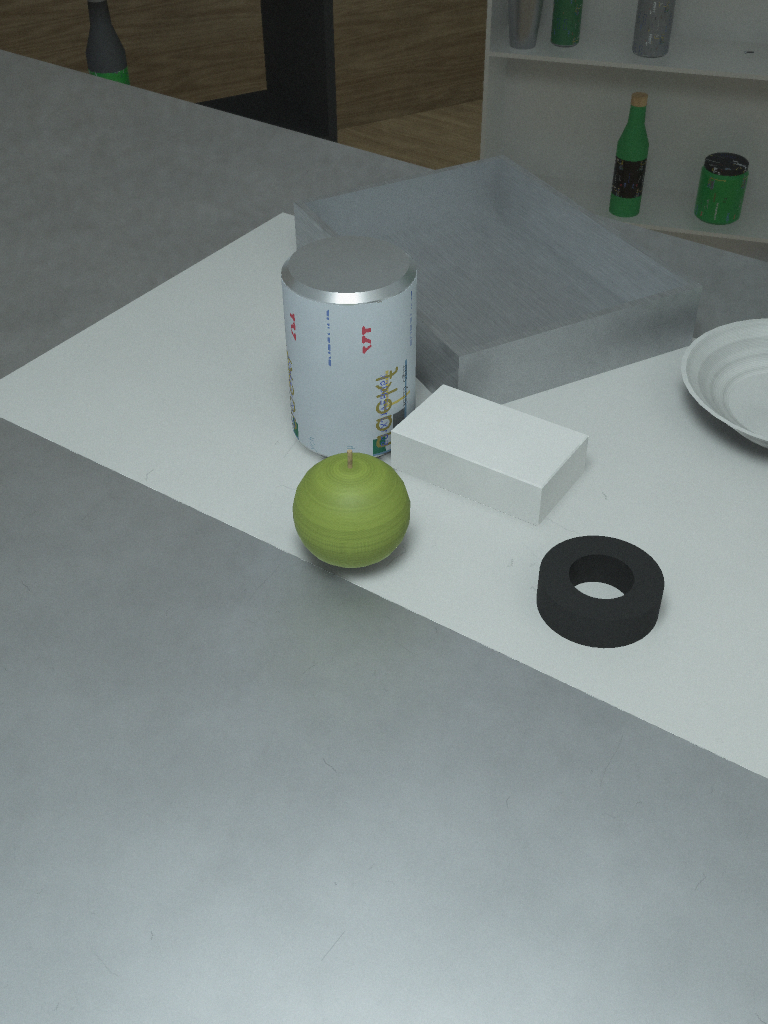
### If I'm looking through this camera, how far away is the can at (350, 342)?
A) 1.11 metres
B) 0.60 metres
C) 2.06 metres
D) 3.82 metres
B)

### I'd like to know the distance between the can at (350, 342) and the box at (489, 453).
A) 0.43 metres
B) 0.20 metres
C) 0.10 metres
C)

### What depth does the camera see the box at (489, 453) at?
A) 1.26 metres
B) 0.15 metres
C) 0.30 metres
D) 0.62 metres
D)

### Is the camera more than 0.74 metres away from the spot at pixel (695, 658)?
A) Yes
B) No
B)

### Estimate depth: the spot at pixel (424, 298).
A) 1.58 metres
B) 3.15 metres
C) 0.80 metres
C)

